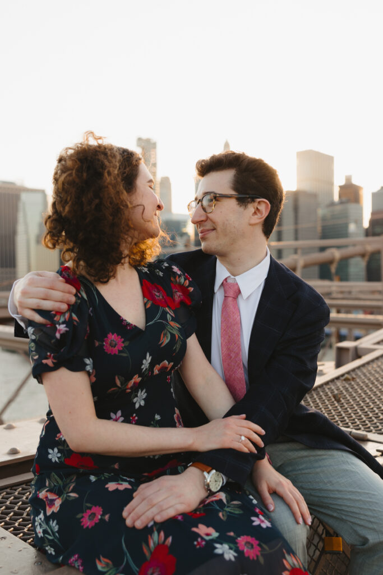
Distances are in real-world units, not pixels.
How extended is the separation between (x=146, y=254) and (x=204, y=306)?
363 mm

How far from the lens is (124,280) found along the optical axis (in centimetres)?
157

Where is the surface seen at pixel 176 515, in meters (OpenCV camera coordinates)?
(-0.04, 0.57, 1.20)

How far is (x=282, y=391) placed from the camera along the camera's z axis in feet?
5.68

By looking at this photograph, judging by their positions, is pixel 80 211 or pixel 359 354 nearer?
pixel 80 211

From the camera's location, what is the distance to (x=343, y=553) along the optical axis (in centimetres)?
181

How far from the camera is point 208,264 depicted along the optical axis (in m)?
2.19

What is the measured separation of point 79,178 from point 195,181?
1.10 m

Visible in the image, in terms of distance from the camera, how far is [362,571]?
5.30 feet

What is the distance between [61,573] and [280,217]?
172 cm

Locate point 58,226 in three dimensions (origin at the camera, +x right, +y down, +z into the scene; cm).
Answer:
(-40, -19, 145)

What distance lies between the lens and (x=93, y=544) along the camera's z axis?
3.86ft

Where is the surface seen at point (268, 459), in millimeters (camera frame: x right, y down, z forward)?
(273, 612, 1704)

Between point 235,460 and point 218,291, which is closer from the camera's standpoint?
point 235,460

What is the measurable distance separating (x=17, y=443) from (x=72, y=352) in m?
1.02

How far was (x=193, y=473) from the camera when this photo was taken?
137 cm

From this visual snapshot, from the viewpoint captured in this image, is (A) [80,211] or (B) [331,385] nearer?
(A) [80,211]

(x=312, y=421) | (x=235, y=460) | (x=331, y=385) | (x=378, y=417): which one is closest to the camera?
(x=235, y=460)

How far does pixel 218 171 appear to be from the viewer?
220 cm

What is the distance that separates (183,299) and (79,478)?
0.69 m

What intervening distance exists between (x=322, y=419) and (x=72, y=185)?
1269 millimetres

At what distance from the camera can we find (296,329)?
6.03 feet

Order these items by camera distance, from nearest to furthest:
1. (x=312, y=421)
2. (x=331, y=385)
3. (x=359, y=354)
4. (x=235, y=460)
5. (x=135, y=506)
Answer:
(x=135, y=506), (x=235, y=460), (x=312, y=421), (x=331, y=385), (x=359, y=354)
